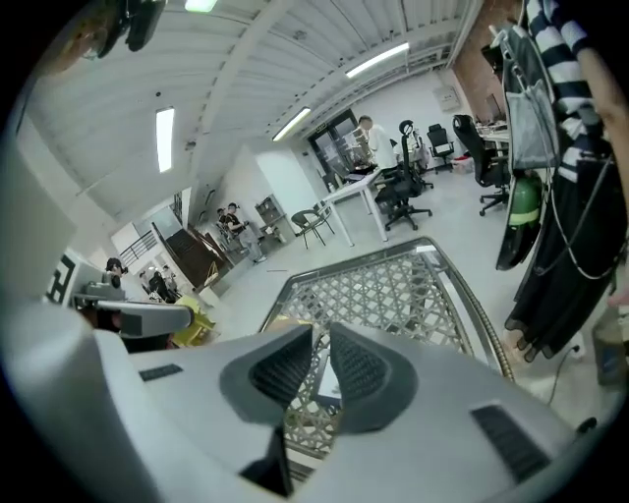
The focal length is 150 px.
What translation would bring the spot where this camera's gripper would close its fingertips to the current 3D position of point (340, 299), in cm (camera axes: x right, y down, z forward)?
(7.1, 9.7, 33.6)

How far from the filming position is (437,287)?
0.971 ft

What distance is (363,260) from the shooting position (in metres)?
0.54

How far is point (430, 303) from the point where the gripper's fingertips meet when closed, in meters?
0.32

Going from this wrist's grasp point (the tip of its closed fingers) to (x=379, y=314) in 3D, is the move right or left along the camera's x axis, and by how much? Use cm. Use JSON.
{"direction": "right", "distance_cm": 15.3}

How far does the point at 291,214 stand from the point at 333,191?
213.6 centimetres

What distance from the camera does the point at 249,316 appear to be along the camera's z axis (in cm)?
178.8

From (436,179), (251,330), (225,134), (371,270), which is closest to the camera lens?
(371,270)

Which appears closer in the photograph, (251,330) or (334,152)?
(251,330)

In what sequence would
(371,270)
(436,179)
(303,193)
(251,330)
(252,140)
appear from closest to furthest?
(371,270)
(251,330)
(436,179)
(252,140)
(303,193)

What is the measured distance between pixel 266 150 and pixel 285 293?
4.13m

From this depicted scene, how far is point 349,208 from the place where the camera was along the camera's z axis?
3.87 m

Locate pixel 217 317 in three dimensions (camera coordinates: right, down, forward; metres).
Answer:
(-1.800, 1.191, 2.191)

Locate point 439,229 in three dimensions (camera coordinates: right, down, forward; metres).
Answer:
(1.345, -0.237, 1.390)

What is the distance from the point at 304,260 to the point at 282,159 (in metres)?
3.13

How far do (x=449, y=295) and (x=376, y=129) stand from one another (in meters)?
2.35

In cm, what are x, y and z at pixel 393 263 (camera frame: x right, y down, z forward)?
(23.8, 4.3, 44.8)

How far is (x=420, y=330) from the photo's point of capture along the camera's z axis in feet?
0.80

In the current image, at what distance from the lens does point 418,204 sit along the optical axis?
2130 mm

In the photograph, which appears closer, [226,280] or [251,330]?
[251,330]

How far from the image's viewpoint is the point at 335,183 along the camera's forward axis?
2.04 meters

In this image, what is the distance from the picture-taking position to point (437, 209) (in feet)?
5.64

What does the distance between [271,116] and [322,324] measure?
4.11 m

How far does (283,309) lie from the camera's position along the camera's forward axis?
52.5 cm

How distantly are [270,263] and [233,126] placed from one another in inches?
118.23

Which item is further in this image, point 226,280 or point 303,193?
point 303,193

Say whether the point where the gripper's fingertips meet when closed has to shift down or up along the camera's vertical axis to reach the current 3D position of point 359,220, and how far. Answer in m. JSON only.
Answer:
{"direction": "up", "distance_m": 0.629}
